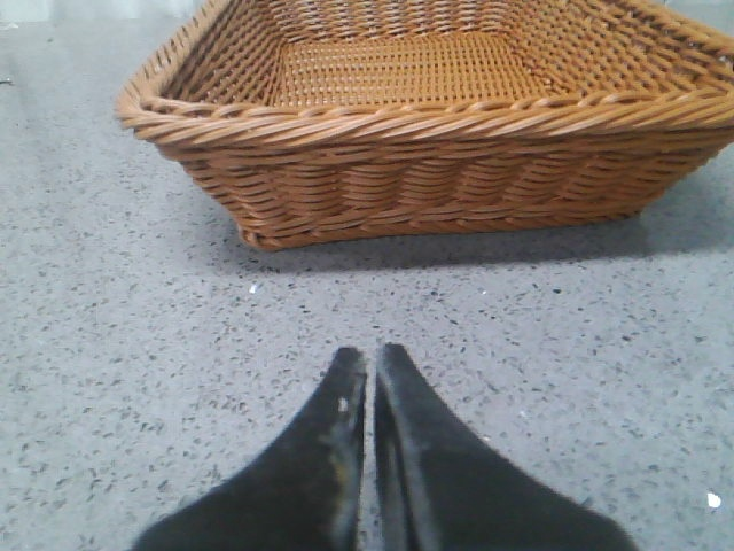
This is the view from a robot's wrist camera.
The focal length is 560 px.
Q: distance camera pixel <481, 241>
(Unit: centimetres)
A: About 23.8 centimeters.
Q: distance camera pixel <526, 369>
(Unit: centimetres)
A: About 18.0 centimeters.
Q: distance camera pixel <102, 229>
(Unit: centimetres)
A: About 25.6 centimeters.
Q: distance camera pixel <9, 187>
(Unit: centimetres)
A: About 29.2 centimeters.
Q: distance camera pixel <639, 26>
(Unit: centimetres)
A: About 28.5 centimeters.
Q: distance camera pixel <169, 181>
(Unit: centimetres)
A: About 29.2 centimeters.
